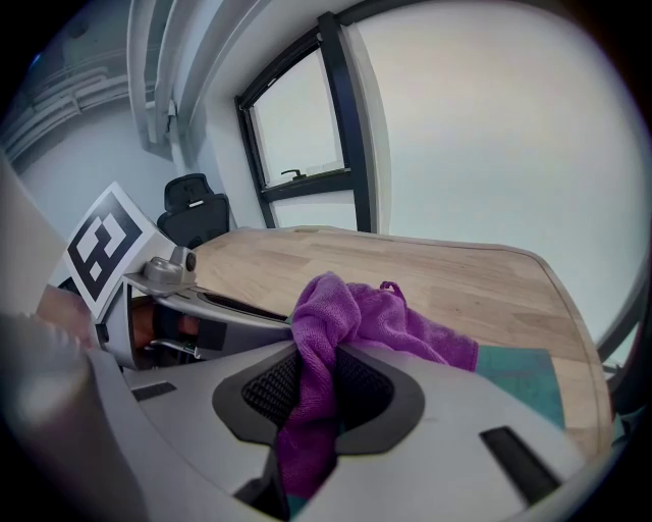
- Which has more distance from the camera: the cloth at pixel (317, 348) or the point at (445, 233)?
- the point at (445, 233)
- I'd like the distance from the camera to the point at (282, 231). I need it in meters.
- 0.599 m
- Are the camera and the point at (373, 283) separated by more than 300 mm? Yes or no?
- no
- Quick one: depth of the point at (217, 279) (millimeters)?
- 346 mm
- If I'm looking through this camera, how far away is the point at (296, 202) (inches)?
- 39.2 in
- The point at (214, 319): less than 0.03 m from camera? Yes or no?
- no
